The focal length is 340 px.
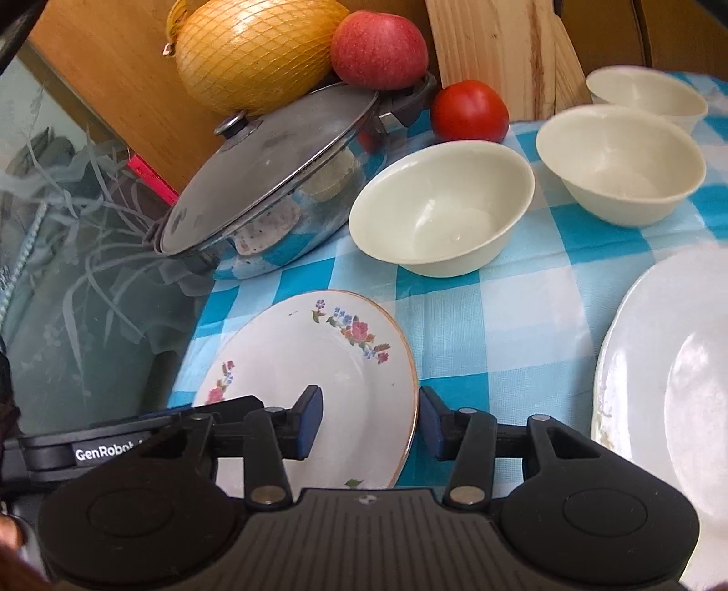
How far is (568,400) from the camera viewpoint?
0.131 meters

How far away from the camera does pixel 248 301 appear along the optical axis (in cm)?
29.0

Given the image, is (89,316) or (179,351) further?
(179,351)

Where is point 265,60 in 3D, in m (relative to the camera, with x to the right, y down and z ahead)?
(-0.082, -0.206, 0.207)

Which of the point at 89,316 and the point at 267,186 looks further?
the point at 89,316

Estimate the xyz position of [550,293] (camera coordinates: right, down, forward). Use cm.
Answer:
(9.9, -1.2, 16.4)

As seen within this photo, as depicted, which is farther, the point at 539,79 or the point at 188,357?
the point at 188,357

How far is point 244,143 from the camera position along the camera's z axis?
0.252 meters

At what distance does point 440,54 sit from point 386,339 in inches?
10.30

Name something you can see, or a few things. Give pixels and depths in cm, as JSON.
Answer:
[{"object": "apple", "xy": [379, 50], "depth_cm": 19.5}, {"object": "netted yellow fruit", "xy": [257, 52], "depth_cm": 19.9}, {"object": "tomato", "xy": [470, 112], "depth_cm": 22.7}]

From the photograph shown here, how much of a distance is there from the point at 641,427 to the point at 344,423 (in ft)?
0.450

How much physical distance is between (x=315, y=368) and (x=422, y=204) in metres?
0.133

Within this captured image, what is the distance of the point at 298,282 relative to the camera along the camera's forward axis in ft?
0.888

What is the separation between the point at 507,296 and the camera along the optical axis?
0.177m

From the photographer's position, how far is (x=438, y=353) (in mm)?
178

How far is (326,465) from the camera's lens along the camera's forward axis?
147 mm

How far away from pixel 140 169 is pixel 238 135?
0.467 m

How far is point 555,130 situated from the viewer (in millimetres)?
176
